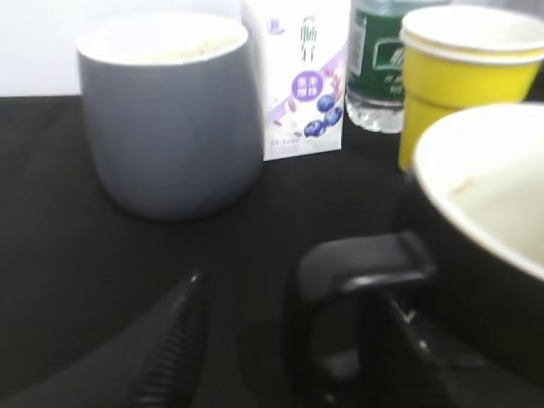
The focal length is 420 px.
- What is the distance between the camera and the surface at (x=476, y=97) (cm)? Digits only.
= 20.1
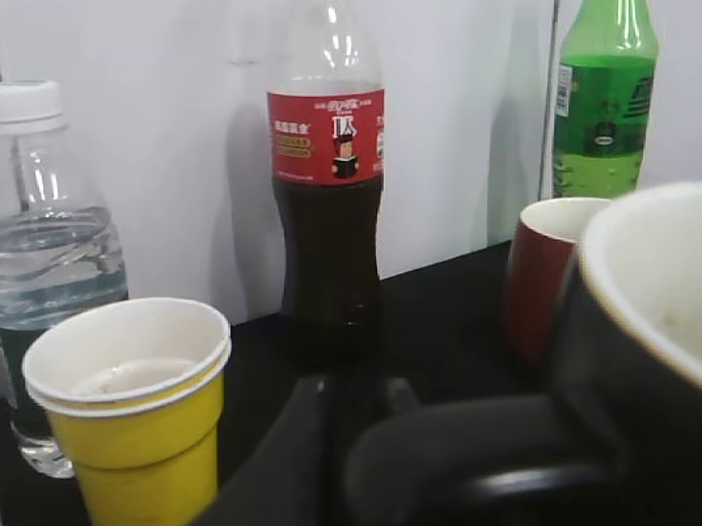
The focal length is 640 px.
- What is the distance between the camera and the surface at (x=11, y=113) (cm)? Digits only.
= 25.2
